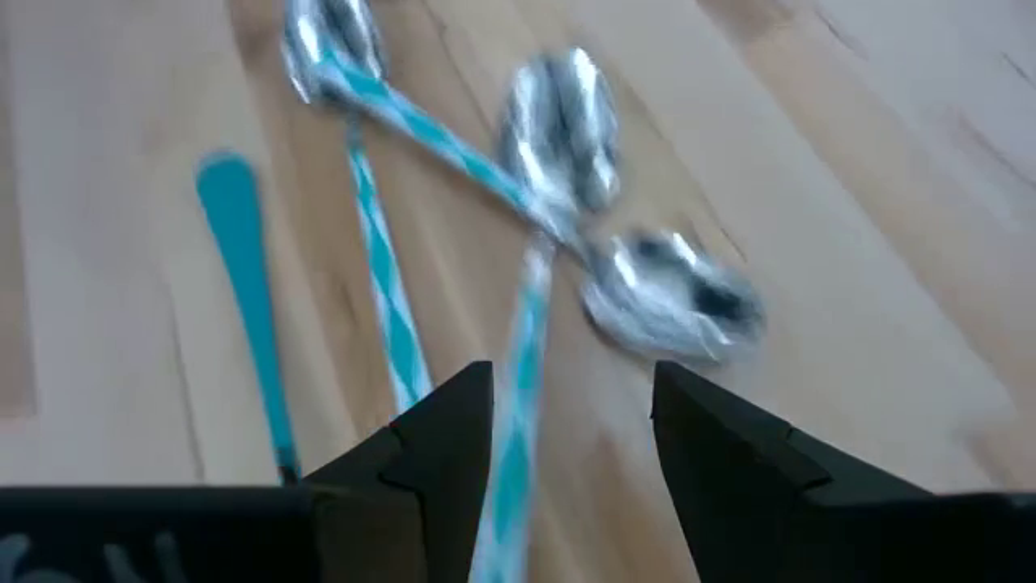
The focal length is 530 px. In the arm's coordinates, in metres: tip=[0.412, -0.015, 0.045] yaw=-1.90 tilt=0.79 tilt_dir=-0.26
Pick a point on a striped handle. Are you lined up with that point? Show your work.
Striped handle: at (522, 407)
Spot straight below the gripper: (576, 420)
Error right in the picture ≈ -0.016 m
Error up in the picture ≈ 0.004 m
Picture right, in the arm's axes = (cos(yaw), sin(yaw)) = (cos(-1.90), sin(-1.90)) = (-0.323, -0.946)
Picture up, in the arm's axes = (-sin(yaw), cos(yaw)) = (0.946, -0.323)
Move = error right × picture right + error up × picture up = -0.016 × (-0.323, -0.946) + 0.004 × (0.946, -0.323) = (0.009, 0.014) m
New position = tip + move = (0.412, -0.015) + (0.009, 0.014) = (0.421, -0.001) m
Distance to move = √(0.009² + 0.014²) = 0.017 m
Lined up (within 0.02 m)? 0.017 < 0.02, so yes
